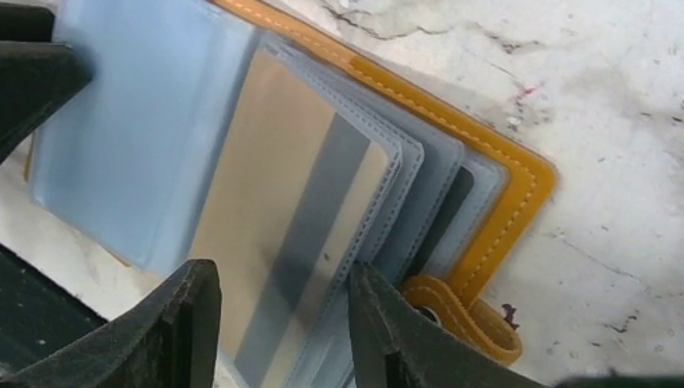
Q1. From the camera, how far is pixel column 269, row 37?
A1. I'd estimate 16.2cm.

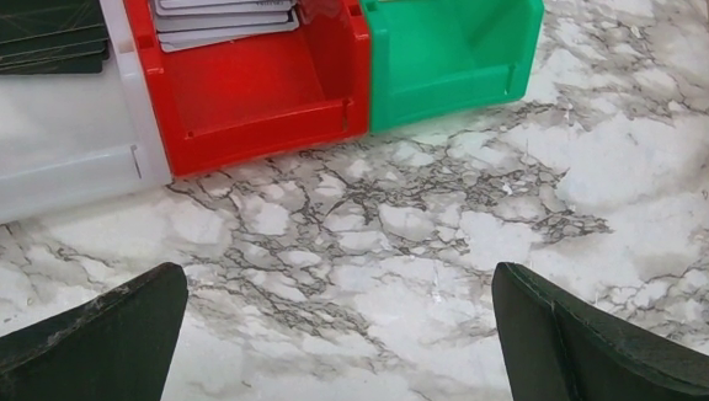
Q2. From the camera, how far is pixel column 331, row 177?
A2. I'd estimate 35.6cm.

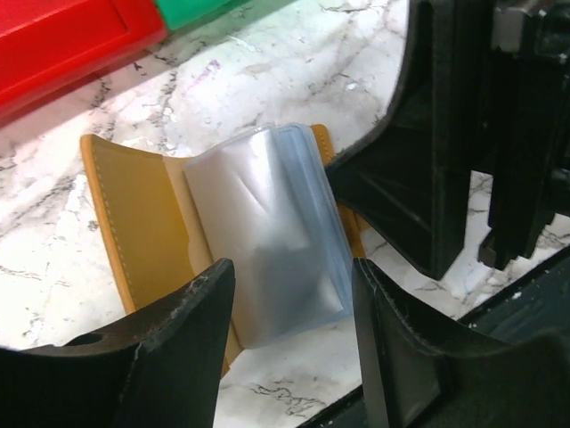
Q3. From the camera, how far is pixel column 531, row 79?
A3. I'd estimate 8.6cm.

